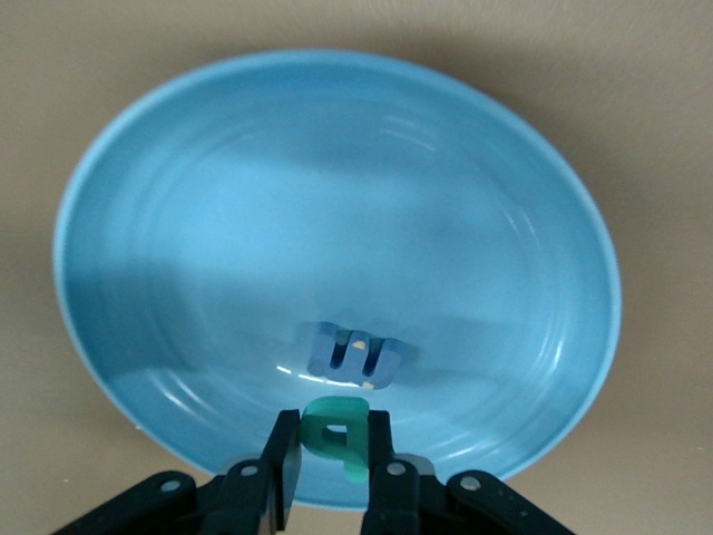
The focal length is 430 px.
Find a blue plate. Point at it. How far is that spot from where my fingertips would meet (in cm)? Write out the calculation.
Where the fingertips would meet: at (332, 435), depth ≈ 16.4 cm
Blue plate: at (224, 223), depth ≈ 16.0 cm
Ahead = object depth - fingertip depth = 16.0 - 16.4 = -0.4 cm
Right of the fingertips ≈ -4.0 cm
Down from the fingertips ≈ -8.0 cm
Total distance = √(ahead² + right² + down²) = √((-0.4)² + (-4.0)² + (-8.0)²) = 9.0 cm
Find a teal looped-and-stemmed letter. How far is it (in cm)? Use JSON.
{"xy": [335, 433], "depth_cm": 15.8}
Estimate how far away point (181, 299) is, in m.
0.18
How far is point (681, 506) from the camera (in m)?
0.23
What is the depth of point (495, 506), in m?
0.10
